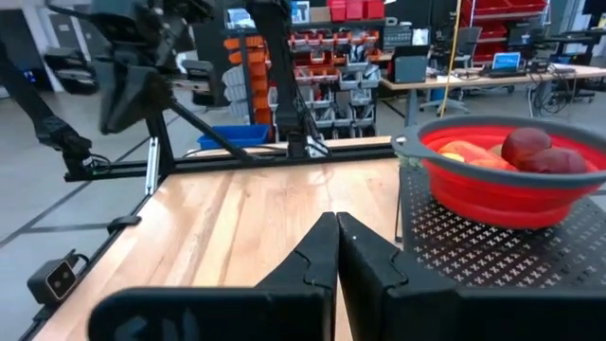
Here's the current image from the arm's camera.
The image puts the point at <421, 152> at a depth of 0.31 m.
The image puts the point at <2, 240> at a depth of 2.07 m.
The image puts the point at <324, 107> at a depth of 2.53 m.
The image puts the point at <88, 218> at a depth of 2.27 m.
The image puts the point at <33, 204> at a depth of 2.51 m.
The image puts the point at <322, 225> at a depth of 0.09 m.
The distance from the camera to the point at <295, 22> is 2.27 m.
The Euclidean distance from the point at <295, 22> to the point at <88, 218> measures 2.13 m.
